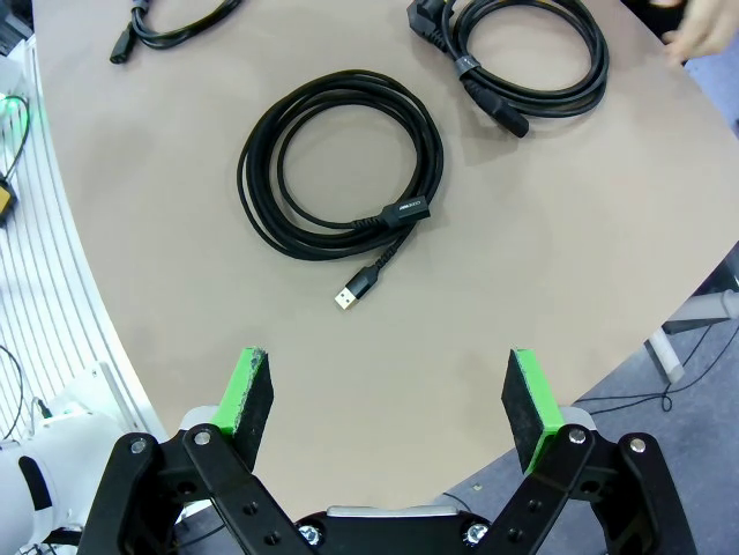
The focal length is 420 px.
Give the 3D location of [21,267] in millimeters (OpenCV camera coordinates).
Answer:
(-592, -29, 529)

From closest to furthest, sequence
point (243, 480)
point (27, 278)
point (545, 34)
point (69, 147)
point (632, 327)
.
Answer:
point (243, 480) < point (632, 327) < point (545, 34) < point (69, 147) < point (27, 278)

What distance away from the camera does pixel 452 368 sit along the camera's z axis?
29.6 cm

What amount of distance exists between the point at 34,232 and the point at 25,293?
0.331ft

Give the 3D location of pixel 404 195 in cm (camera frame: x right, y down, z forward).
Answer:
(2.5, -6.6, 30.3)

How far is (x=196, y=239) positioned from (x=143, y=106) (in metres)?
0.17

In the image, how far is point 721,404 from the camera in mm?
1013

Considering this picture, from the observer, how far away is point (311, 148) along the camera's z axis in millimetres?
324

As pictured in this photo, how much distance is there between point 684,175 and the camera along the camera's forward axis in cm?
28.5

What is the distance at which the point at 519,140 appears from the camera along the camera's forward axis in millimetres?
305

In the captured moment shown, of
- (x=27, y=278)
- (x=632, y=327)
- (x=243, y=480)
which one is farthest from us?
(x=27, y=278)

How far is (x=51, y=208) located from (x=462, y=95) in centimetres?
63.3

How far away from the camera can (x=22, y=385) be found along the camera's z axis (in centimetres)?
50.6

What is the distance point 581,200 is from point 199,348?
328 mm

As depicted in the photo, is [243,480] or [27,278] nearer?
[243,480]

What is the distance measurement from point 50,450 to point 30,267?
0.34m

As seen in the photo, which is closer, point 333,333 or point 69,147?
point 333,333

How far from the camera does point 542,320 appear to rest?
0.955 ft

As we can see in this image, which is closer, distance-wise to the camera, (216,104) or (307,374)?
(307,374)

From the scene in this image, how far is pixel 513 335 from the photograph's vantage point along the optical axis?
293 millimetres

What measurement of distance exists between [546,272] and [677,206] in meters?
0.14

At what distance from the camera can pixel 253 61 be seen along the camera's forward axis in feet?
1.12

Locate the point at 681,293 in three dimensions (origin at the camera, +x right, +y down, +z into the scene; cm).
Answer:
(25.6, 0.7, 27.8)
